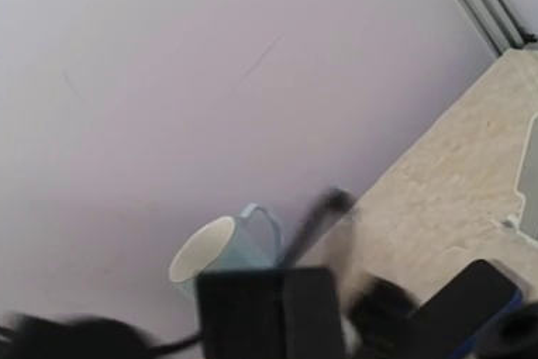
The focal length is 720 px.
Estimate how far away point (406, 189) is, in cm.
72.3
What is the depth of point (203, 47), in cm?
71.9
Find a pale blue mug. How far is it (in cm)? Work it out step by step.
Position in the image: (223, 245)
Endpoints: (169, 276), (280, 226)
Size in the image = √((280 - 169)² + (276 - 226)²) = 122 px
True size ≈ 12.3 cm
Distance from the camera = focal length × true size / size in the image = 720 × 12.3 / 122 = 72.6 cm
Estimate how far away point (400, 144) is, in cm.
83.1
